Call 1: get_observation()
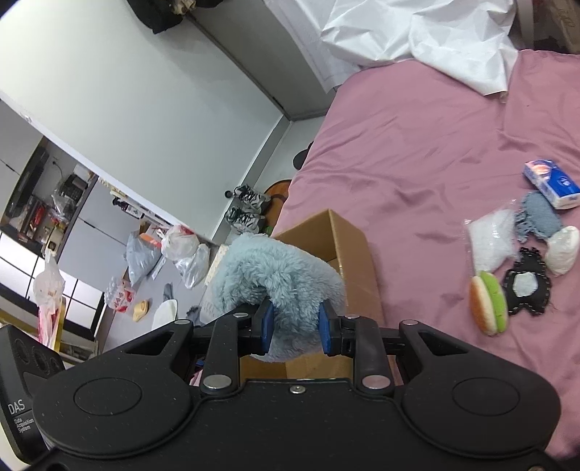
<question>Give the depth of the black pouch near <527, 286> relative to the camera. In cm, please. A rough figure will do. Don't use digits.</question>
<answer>Eighteen centimetres</answer>
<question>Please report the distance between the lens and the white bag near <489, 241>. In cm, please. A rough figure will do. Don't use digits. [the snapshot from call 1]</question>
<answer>Twenty-two centimetres</answer>
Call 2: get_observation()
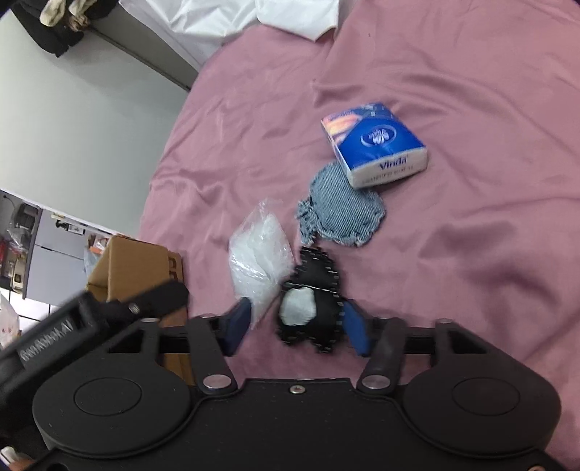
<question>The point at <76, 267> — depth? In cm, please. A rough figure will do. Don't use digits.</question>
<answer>One hundred eighty-one centimetres</answer>
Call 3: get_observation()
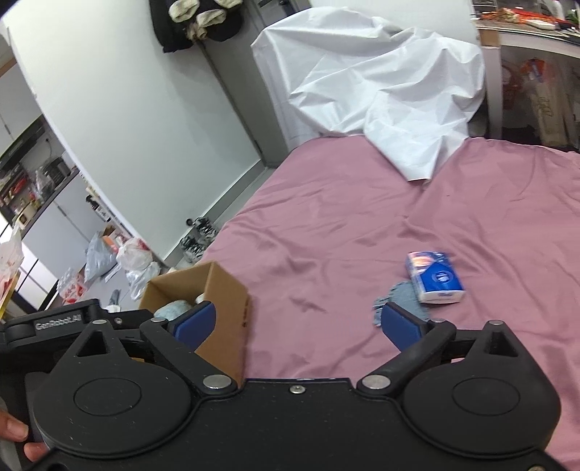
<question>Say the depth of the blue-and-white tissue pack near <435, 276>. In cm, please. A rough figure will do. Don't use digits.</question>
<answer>Twenty-six centimetres</answer>
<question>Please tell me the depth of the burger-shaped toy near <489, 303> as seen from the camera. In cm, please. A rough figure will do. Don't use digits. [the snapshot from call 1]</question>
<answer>Nineteen centimetres</answer>
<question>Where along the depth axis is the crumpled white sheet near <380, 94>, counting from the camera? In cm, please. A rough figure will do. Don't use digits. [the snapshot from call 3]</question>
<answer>Fifty-nine centimetres</answer>
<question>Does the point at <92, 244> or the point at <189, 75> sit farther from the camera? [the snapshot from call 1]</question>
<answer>The point at <92, 244></answer>
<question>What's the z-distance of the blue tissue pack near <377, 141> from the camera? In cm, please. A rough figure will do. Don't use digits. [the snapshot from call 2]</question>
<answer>Fifteen centimetres</answer>
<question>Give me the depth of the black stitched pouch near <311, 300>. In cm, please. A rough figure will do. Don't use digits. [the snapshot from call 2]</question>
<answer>Fifteen centimetres</answer>
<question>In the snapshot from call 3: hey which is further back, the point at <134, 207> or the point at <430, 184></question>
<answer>The point at <134, 207></answer>
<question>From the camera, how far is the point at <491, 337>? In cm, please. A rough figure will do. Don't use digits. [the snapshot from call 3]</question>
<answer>Seven centimetres</answer>
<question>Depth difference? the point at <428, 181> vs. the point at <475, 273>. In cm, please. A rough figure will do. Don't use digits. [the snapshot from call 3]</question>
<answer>Thirteen centimetres</answer>
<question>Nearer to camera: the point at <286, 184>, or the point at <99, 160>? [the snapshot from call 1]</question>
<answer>The point at <99, 160></answer>
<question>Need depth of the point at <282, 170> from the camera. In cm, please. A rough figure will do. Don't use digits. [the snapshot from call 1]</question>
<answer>One hundred forty-three centimetres</answer>
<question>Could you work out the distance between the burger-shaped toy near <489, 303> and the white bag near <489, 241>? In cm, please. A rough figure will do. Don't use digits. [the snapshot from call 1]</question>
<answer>Seven centimetres</answer>
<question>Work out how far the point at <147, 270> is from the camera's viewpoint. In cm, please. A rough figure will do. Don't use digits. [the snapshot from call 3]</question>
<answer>One hundred thirty centimetres</answer>
